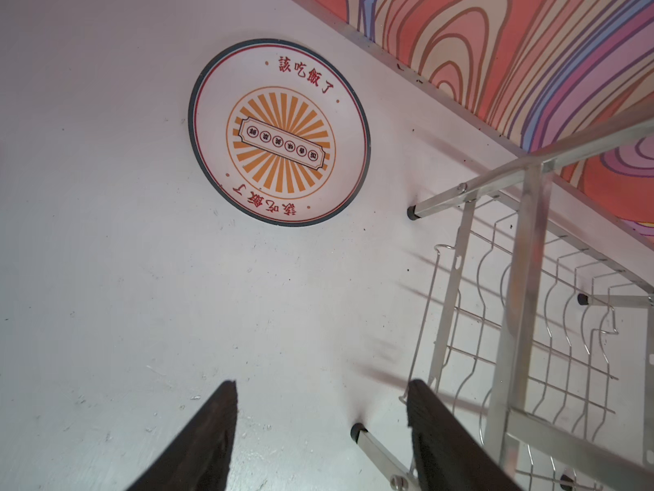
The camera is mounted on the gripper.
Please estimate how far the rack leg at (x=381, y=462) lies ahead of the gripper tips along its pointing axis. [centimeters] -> About 6.0 centimeters along the axis.
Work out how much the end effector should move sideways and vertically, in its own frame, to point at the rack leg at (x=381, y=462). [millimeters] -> Shift 48 millimeters to the right and 158 millimeters down.
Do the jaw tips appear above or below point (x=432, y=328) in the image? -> In the image, the jaw tips are below point (x=432, y=328).
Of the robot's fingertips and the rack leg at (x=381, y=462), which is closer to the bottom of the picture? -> The rack leg at (x=381, y=462) is closer to the bottom edge than the robot's fingertips.
